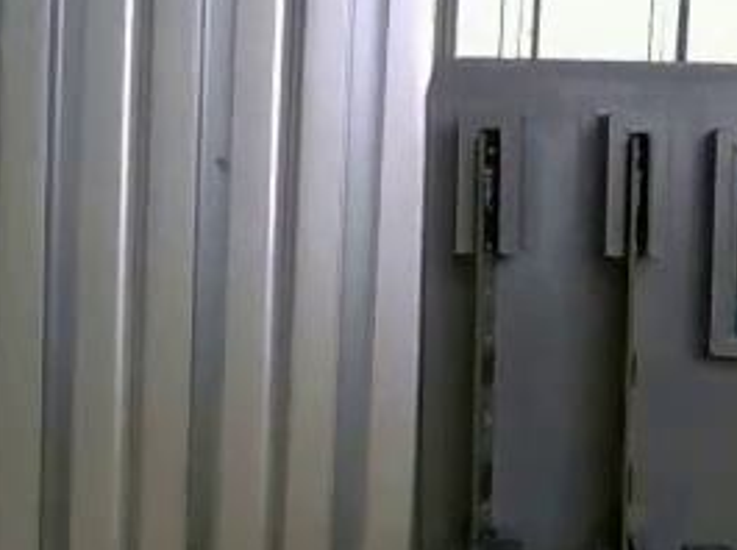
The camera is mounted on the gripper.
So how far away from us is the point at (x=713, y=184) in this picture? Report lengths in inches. Somewhere near 10.8in.
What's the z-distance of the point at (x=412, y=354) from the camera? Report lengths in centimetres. I'd estimate 29.9cm.
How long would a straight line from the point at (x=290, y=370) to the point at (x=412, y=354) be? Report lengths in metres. 0.034m
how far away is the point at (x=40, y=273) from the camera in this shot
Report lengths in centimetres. 31.0cm.
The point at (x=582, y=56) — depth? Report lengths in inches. About 11.3in from the camera.
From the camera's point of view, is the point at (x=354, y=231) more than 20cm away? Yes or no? Yes.
